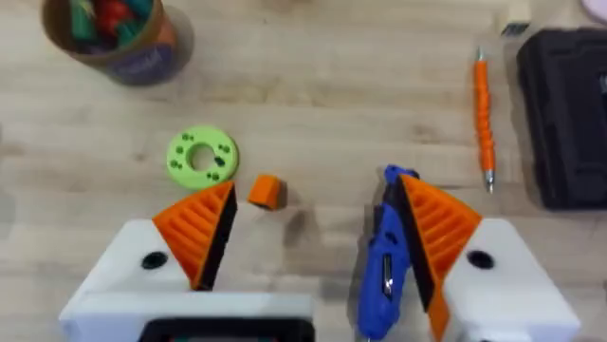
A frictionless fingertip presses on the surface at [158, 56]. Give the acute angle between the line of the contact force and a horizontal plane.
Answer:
8 deg.
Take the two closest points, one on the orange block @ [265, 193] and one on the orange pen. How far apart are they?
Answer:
10.2 inches.
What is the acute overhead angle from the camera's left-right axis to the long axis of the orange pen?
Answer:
87 deg.
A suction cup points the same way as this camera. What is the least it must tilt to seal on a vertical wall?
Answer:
78 deg.
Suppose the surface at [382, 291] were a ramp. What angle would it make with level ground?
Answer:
5 deg.
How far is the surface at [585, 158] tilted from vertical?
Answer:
87 deg.
